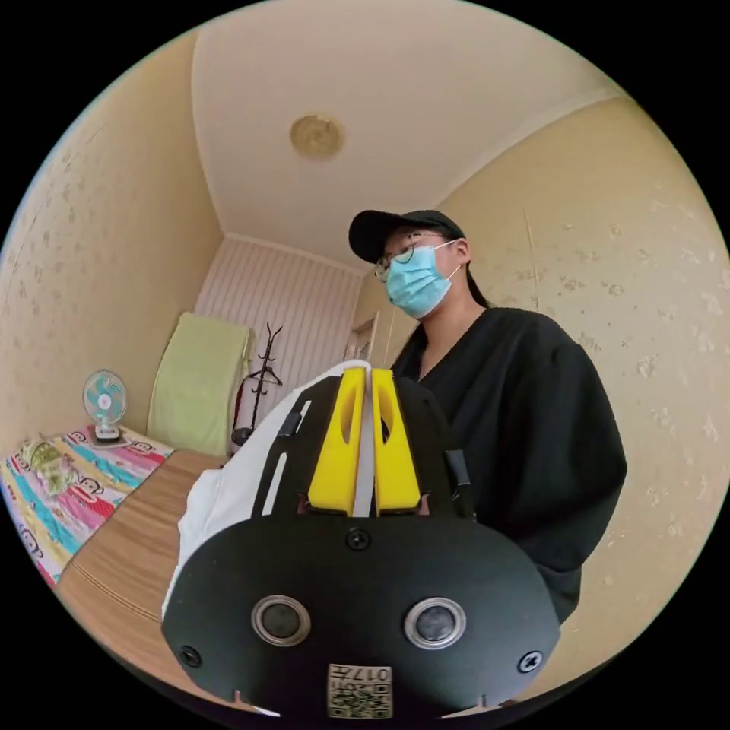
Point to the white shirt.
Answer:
(229, 480)

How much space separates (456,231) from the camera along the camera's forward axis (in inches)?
12.66

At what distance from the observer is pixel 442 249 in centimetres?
32.0
